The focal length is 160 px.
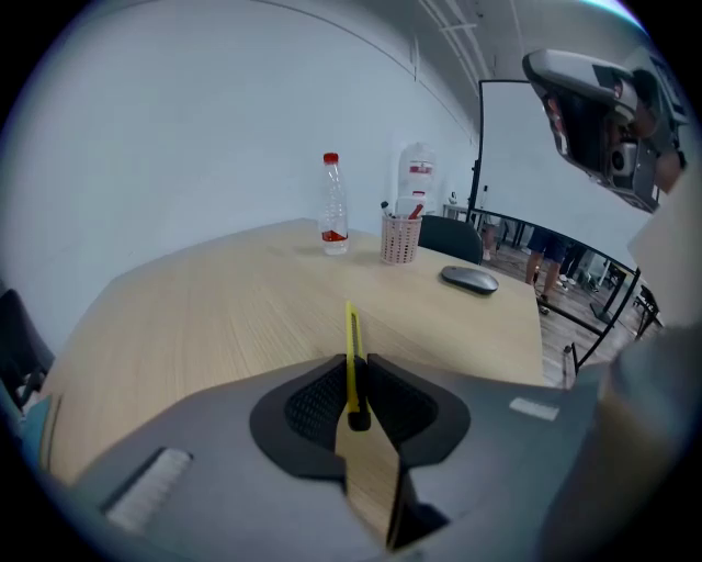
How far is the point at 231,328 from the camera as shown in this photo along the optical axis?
0.600 ft

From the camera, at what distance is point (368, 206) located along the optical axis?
45.95 inches

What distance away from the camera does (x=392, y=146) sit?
109.6 cm

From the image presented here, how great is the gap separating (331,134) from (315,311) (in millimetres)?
1016

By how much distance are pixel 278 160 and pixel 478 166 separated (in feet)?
3.669

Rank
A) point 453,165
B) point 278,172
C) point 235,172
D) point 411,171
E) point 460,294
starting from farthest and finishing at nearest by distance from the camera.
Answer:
point 453,165 → point 411,171 → point 278,172 → point 235,172 → point 460,294

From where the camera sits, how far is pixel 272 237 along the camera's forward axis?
0.532 m

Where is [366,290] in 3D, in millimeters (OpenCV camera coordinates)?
(21, 19, 261)

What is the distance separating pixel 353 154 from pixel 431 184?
29.04 inches

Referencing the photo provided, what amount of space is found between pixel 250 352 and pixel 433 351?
0.650 ft

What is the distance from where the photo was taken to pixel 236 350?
0.155m

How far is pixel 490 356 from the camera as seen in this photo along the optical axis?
5.63 inches

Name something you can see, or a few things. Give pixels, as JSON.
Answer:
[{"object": "knife", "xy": [353, 345]}]

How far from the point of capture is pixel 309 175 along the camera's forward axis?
0.781m

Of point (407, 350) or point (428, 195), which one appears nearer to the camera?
point (407, 350)

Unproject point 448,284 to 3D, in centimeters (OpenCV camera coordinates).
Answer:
(16.9, 1.2, 27.3)

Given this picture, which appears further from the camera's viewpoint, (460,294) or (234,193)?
(234,193)

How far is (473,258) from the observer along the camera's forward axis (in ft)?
2.096
